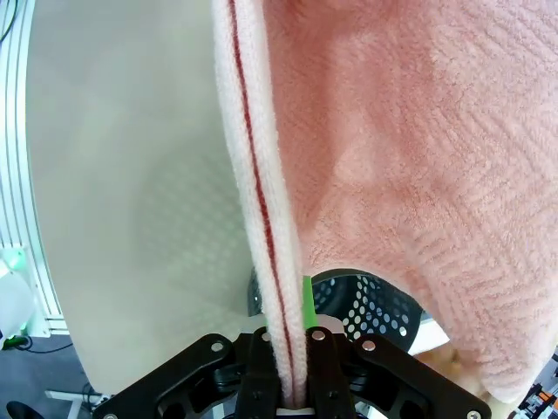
The camera sees the basket at x=366, y=305 at a depth of 53 centimeters.
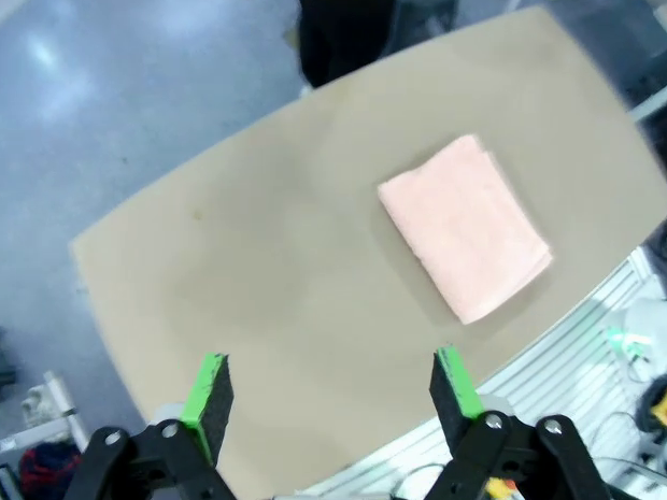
The camera sees the point at x=528, y=459 at a depth of 8 centimeters.
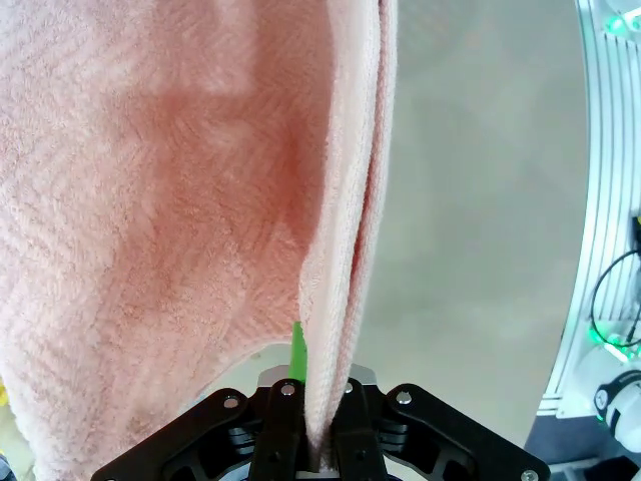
The camera sees the point at x=514, y=204 at a depth of 46 centimeters.
